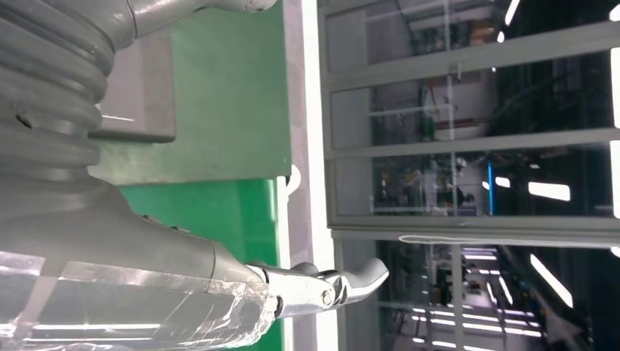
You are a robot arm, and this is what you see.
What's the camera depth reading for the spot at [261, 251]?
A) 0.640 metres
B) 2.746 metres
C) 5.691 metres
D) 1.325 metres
A)
